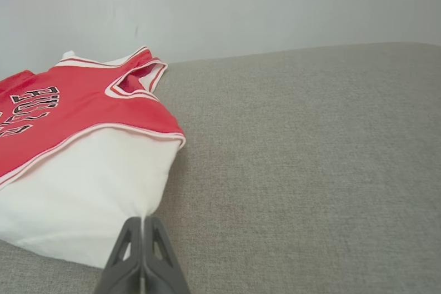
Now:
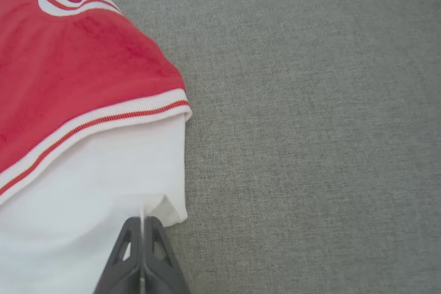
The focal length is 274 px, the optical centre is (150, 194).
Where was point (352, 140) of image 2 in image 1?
[386, 287]
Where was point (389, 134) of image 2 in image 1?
[420, 285]
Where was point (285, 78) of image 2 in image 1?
[323, 219]
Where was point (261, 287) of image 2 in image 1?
out of view
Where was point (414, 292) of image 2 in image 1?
out of view
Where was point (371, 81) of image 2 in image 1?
[402, 231]
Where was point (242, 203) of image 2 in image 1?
out of view
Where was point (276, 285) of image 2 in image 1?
out of view
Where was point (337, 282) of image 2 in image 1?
out of view
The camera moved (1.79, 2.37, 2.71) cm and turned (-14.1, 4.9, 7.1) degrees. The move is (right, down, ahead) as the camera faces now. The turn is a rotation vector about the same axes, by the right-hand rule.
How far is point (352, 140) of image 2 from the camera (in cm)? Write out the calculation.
Match in image 1: (386, 287)
Lens distortion: too large to triangulate
Depth ≈ 13.0 cm
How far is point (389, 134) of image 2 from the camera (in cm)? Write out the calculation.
Match in image 1: (420, 285)
Lens distortion: too large to triangulate
Depth ≈ 12.8 cm
